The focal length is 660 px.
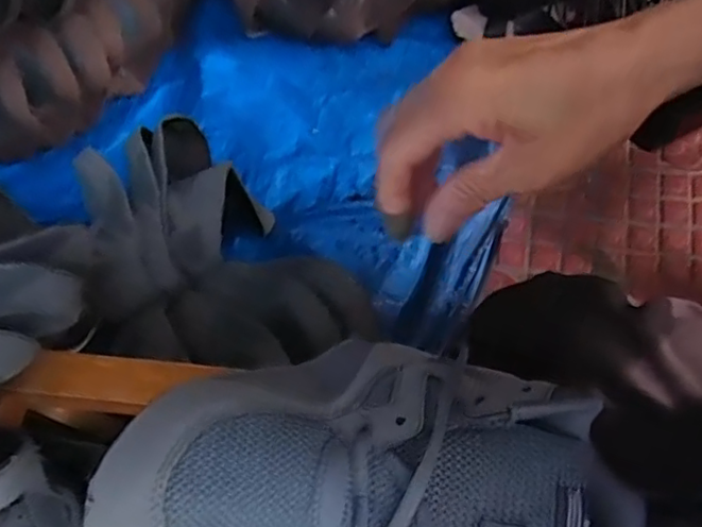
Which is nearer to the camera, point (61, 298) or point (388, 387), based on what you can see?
point (388, 387)

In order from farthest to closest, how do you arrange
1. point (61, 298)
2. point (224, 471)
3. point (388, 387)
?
point (61, 298) > point (388, 387) > point (224, 471)

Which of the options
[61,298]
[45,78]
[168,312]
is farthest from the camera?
[45,78]

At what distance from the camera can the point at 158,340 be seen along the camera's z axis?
733mm

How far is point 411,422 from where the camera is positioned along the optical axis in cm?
23.7

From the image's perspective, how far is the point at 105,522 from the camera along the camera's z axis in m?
0.217

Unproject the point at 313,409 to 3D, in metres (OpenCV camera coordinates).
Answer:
(-0.013, 0.057, 0.250)

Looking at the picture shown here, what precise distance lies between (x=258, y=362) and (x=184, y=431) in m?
0.451

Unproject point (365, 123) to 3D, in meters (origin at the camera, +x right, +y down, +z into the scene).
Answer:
(0.030, -0.197, 1.008)

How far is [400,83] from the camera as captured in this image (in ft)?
3.531

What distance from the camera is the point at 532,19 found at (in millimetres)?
973

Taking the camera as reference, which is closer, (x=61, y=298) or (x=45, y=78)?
(x=61, y=298)

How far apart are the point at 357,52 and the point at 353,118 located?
0.376ft

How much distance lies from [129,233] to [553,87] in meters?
0.592

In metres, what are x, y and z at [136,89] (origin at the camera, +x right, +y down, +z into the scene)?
(-0.298, -0.239, 1.049)

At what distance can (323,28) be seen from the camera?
102.6 centimetres

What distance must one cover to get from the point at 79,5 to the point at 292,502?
2.933ft

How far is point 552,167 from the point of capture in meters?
0.276

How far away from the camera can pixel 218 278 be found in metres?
0.753

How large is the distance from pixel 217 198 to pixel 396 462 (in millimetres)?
576

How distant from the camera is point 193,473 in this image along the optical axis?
0.216 meters

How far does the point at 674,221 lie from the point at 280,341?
1.792ft

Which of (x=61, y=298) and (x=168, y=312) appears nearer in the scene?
(x=61, y=298)
